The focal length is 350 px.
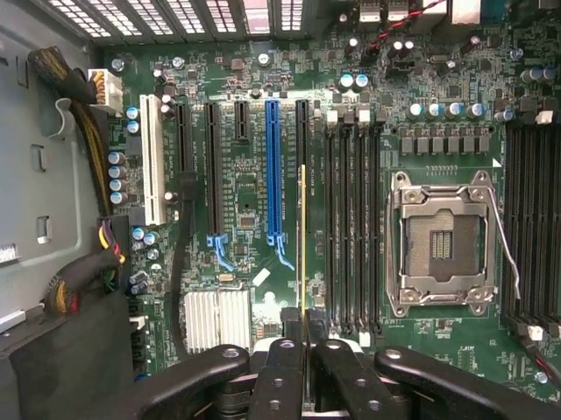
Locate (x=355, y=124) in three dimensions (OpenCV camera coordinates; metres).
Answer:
(0.051, -0.060, 0.231)

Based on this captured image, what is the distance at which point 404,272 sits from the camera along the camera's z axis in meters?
0.241

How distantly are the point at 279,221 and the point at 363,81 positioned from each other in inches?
4.29

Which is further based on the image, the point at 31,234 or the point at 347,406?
the point at 31,234

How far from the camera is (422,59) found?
0.233 metres

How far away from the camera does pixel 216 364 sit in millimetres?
94

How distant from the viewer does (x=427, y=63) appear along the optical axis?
233 millimetres

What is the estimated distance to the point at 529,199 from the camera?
23.6cm

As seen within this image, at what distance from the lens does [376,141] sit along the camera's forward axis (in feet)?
0.768

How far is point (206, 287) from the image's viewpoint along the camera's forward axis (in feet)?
0.811

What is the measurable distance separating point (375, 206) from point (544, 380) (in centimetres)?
17.8

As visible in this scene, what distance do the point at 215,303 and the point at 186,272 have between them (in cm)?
3.0

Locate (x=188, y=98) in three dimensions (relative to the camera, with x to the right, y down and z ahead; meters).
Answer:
(-0.063, -0.080, 0.238)

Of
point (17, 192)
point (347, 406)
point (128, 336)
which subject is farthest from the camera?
point (128, 336)

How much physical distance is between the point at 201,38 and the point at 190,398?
0.721 ft

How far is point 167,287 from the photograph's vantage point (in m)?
0.246

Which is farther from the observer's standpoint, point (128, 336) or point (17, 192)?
point (128, 336)

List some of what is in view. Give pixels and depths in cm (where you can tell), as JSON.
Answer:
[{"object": "motherboard", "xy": [245, 193], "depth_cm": 24.2}, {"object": "ram", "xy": [302, 237]}, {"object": "CPU socket", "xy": [443, 241], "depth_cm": 24.0}]
